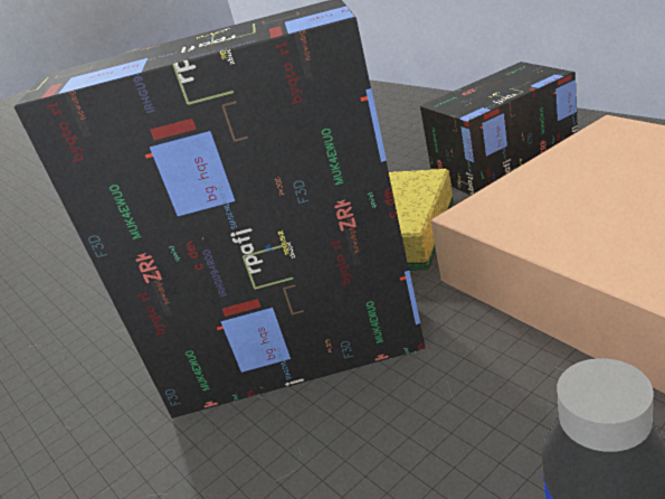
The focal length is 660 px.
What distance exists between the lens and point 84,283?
1.960 ft

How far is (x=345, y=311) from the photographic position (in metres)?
0.39

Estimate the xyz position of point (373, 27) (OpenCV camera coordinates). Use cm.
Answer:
(7.7, -41.3, 124.0)

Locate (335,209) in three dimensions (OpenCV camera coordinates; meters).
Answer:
(0.002, -0.021, 0.360)

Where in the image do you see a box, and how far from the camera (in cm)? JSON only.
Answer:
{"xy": [235, 203], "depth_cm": 35.1}

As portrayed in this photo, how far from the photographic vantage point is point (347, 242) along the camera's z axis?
1.215ft

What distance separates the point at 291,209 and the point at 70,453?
20.9 centimetres

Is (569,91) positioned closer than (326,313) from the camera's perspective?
No

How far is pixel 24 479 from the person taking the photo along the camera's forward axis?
0.40 meters

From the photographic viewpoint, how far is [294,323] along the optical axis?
1.290 feet

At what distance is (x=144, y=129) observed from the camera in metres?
0.33

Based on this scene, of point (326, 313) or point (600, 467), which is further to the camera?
point (326, 313)

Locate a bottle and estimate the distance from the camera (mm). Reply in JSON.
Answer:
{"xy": [607, 482], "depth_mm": 214}

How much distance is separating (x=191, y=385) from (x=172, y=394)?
13 mm

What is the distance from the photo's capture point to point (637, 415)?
8.05 inches

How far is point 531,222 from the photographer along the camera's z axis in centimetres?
41.5

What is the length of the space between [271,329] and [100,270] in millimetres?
101

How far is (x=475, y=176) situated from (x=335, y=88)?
9.89 inches
